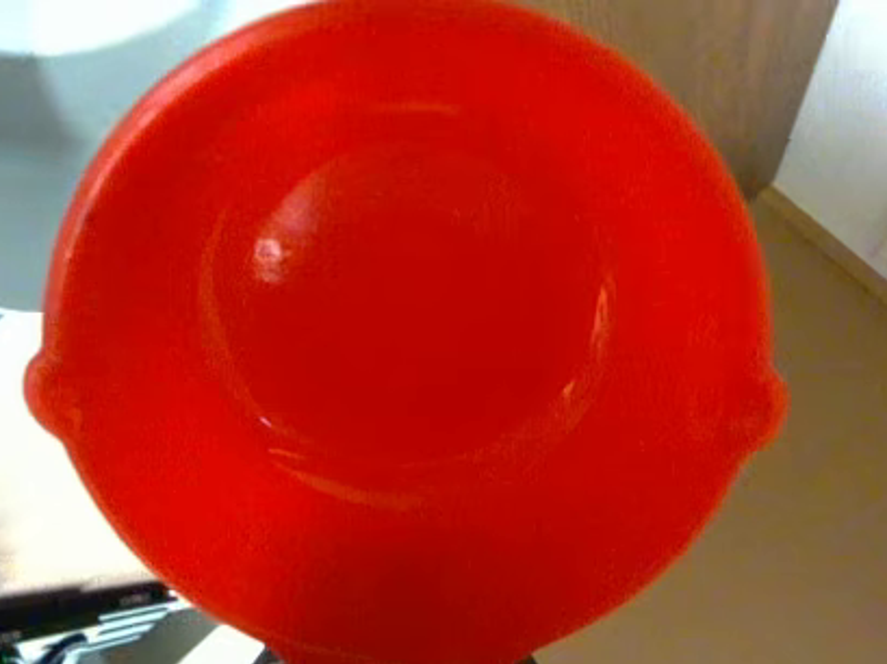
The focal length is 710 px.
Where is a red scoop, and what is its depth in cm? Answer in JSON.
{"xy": [410, 326], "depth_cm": 9.5}
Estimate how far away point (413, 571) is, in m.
0.090
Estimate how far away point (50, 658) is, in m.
0.515
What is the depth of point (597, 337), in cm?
9.4
